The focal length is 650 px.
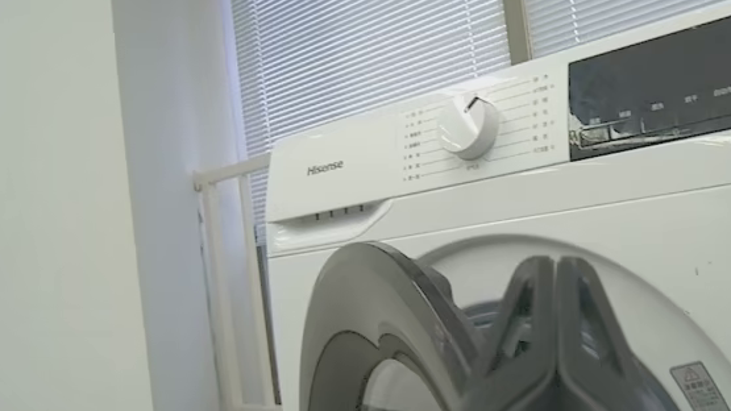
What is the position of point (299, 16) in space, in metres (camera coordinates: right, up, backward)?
(-0.155, 0.464, -1.655)

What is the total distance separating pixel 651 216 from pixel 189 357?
5.225 ft

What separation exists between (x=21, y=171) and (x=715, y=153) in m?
1.546

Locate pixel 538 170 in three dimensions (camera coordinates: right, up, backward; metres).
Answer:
(0.126, 0.025, -0.465)

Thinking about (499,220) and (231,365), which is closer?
(499,220)

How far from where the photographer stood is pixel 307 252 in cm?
61.5

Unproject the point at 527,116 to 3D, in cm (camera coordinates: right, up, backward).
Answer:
(12.0, 6.6, -47.4)

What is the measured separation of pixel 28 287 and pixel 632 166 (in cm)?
153.2

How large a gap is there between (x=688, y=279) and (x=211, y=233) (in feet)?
5.290

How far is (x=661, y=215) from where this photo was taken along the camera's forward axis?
0.408 metres

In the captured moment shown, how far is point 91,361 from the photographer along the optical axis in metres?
1.667

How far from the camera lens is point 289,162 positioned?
638 millimetres

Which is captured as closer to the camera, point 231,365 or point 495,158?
point 495,158

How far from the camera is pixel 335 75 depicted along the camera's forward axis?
5.263ft

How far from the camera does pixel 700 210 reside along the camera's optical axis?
39.1 centimetres

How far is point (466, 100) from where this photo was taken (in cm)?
50.2

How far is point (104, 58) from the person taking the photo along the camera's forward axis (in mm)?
1619

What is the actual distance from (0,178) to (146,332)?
453 millimetres

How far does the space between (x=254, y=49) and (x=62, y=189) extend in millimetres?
545

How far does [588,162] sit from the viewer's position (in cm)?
44.1
